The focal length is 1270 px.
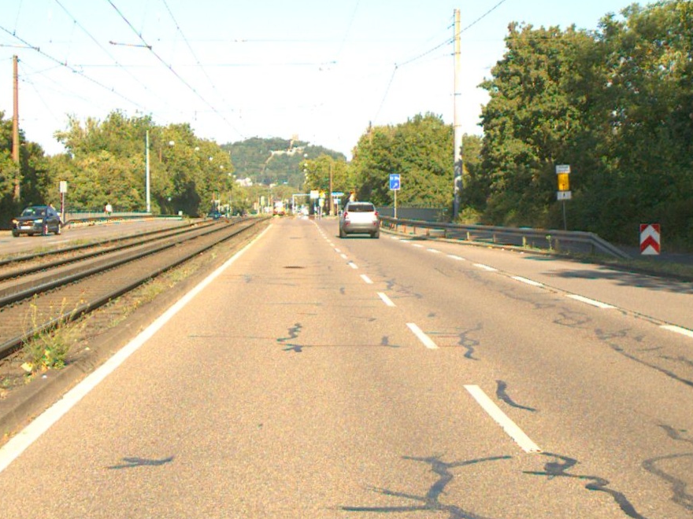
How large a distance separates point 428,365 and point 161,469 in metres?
5.38

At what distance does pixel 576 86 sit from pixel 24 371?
154ft

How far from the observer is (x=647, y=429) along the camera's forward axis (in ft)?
29.6

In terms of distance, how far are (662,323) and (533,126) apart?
50947 millimetres

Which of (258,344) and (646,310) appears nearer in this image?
(258,344)

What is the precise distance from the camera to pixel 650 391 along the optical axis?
10839 mm

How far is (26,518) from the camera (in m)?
6.32

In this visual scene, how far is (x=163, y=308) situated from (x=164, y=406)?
8.44 metres

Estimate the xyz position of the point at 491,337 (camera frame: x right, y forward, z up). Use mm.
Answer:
(1707, 15146, -884)

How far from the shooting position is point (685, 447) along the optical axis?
8352 millimetres

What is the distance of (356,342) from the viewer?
14.5 metres

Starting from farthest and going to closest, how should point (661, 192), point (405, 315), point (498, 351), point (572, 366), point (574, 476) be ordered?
point (661, 192) > point (405, 315) > point (498, 351) > point (572, 366) > point (574, 476)

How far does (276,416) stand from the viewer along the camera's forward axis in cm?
938

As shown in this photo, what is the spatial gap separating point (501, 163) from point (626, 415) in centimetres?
5671

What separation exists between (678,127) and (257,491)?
1746 inches

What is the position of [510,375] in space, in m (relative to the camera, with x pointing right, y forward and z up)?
(1.51, 11.76, -1.01)

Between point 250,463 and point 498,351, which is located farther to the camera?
point 498,351

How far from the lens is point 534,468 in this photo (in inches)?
302

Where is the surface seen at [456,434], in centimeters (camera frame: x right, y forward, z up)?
(75, 873, -113)

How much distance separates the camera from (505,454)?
802cm

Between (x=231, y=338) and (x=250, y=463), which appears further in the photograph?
(x=231, y=338)

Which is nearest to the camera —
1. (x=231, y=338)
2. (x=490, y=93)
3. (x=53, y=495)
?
(x=53, y=495)

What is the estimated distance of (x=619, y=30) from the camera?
51.8 metres
